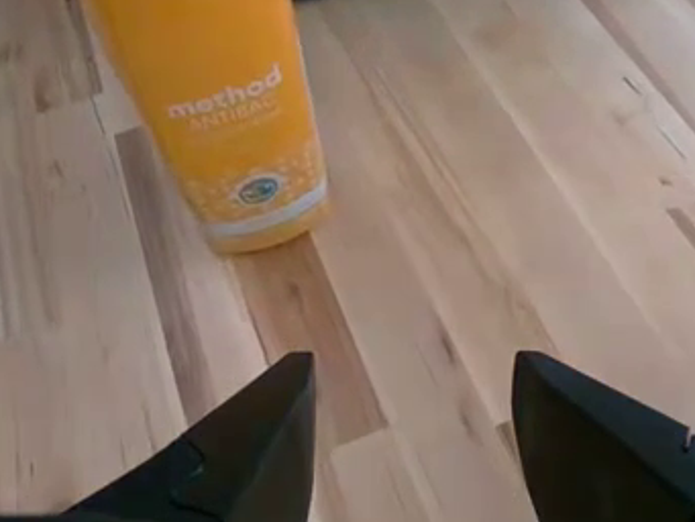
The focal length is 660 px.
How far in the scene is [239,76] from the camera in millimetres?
255

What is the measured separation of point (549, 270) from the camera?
1.099 ft

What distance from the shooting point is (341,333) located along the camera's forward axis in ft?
1.08

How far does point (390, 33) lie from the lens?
0.43m

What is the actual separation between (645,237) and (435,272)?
0.11 meters

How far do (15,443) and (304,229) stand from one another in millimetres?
175

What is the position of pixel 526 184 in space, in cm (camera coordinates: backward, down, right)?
(-36.3, -4.2, 9.9)

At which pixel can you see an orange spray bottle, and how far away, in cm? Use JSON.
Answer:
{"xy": [196, 64], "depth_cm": 24.5}

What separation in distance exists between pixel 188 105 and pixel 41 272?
0.534ft

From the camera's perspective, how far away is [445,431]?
299 millimetres

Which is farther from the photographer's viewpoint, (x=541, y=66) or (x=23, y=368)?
(x=541, y=66)

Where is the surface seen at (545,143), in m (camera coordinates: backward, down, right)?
(-0.376, -0.067, 0.113)

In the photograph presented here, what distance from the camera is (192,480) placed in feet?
0.21

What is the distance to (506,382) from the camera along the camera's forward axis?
0.31 metres

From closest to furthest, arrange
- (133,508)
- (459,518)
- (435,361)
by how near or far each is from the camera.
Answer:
(133,508), (459,518), (435,361)

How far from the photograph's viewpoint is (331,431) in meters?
0.30

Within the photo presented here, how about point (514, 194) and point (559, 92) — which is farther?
point (559, 92)

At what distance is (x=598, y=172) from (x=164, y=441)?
10.50 inches
